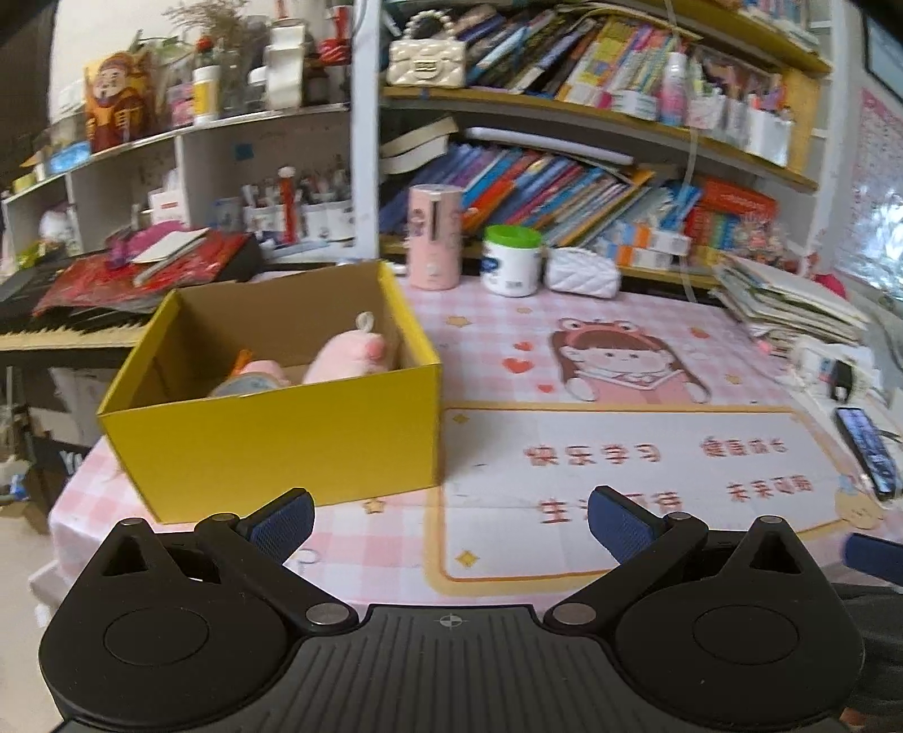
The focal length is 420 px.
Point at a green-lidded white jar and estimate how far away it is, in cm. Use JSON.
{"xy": [511, 260], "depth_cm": 62.5}
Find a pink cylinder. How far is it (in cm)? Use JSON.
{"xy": [435, 237], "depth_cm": 61.7}
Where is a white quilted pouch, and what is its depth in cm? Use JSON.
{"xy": [584, 274], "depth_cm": 66.0}
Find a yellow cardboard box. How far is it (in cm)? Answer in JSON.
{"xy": [271, 446], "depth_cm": 26.4}
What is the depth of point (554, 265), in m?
0.67
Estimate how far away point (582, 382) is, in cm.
47.9
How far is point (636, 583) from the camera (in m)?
0.07
